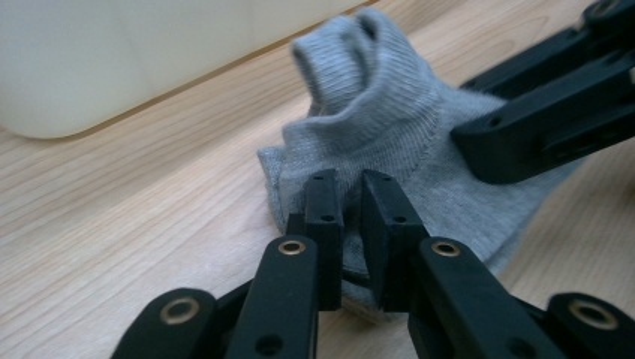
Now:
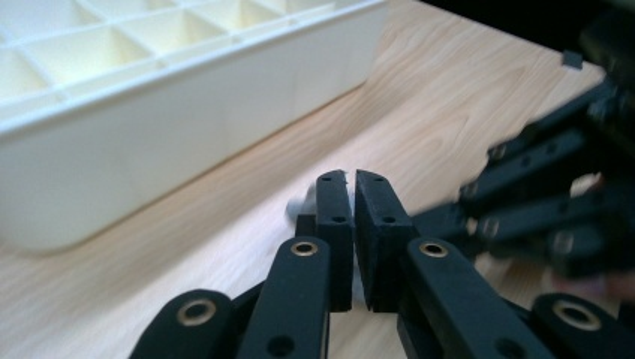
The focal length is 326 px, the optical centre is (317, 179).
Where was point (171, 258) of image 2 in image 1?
[187, 151]
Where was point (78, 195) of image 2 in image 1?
[73, 61]
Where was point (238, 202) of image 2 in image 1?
[266, 98]
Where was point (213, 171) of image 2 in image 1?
[237, 65]
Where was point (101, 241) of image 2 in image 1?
[108, 132]
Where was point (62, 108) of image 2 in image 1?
out of view
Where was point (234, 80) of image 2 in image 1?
out of view
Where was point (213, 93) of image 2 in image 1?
out of view
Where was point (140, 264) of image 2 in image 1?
[151, 156]
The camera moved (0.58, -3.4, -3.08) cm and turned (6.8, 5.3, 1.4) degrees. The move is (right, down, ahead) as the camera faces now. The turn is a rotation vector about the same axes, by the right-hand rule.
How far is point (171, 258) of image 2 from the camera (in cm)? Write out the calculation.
Same point in image 1: (187, 151)
Lens distortion: small
Corrected for the turn = (187, 151) rotated by (-6.8, -5.3, -1.4) degrees = (151, 193)
Parallax in y = 193 - 258 = -65 px
Pixels from centre = 193 - 179 = 14 px
Depth = (focal length * move down - pixels from centre * move ahead) / parallax = (326 * (-3.4) - 14 * (-3.08)) / (-65) = (-1108.4 - (-43.12)) / (-65) = -1065.28 / (-65) = 16.4 cm
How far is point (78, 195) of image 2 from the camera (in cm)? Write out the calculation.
Same point in image 1: (73, 61)
Lens distortion: small
Corrected for the turn = (73, 61) rotated by (-6.8, -5.3, -1.4) degrees = (30, 102)
Parallax in y = 102 - 195 = -93 px
Pixels from centre = 102 - 179 = -77 px
Depth = (focal length * move down - pixels from centre * move ahead) / parallax = (326 * (-3.4) - (-77) * (-3.08)) / (-93) = (-1108.4 - 237.16) / (-93) = -1345.56 / (-93) = 14.5 cm
